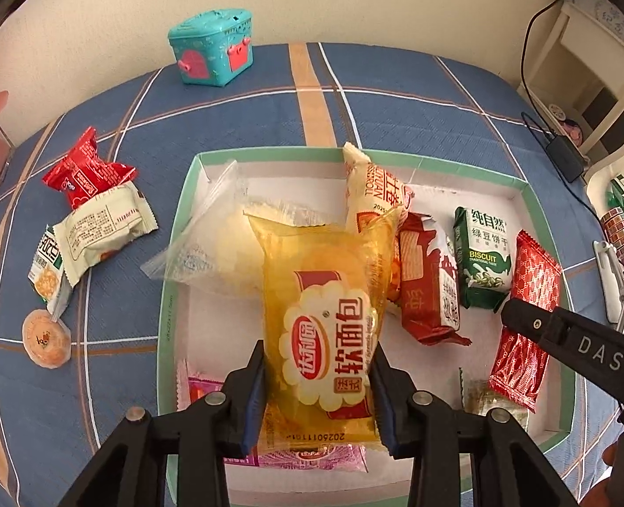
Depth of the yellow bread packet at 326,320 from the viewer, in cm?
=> About 8.8 centimeters from the camera.
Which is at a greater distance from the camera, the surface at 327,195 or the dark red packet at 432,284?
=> the surface at 327,195
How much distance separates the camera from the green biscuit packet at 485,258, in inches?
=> I'd say 6.1 inches.
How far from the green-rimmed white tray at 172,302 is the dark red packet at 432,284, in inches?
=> Best guess: 5.7 inches.
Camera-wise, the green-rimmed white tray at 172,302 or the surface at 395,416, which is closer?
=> Looks like the surface at 395,416.
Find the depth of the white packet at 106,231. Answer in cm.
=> Maybe 15.6 centimeters.
